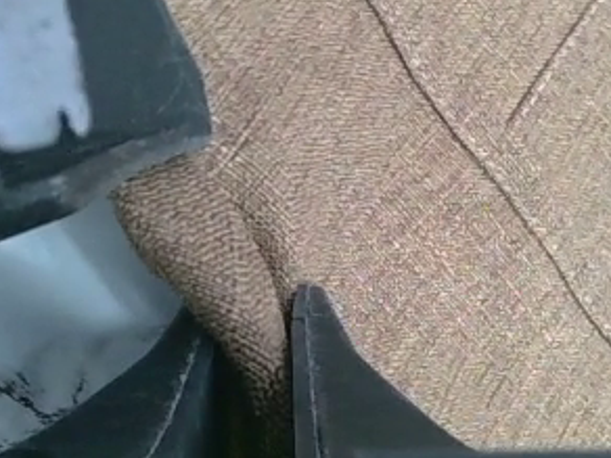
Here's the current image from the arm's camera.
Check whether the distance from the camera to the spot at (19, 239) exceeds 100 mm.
Yes
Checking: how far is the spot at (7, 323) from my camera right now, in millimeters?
Approximately 140 mm
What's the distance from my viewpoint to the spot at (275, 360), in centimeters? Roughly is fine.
Approximately 13 cm
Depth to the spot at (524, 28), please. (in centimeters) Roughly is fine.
Approximately 19 cm
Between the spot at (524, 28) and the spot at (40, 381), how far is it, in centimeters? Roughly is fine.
Approximately 13 cm
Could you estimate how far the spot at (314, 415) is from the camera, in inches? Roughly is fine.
Approximately 3 in
